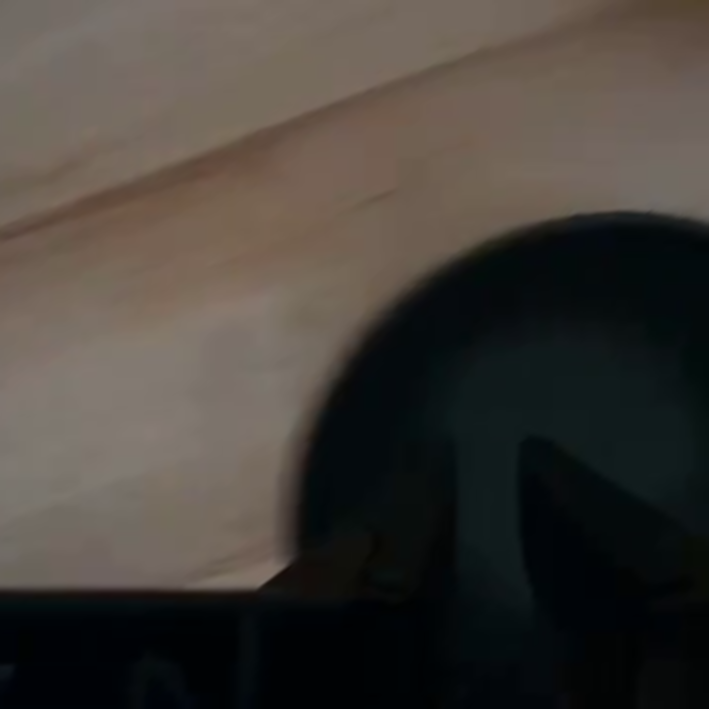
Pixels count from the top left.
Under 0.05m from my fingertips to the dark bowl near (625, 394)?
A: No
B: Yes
A
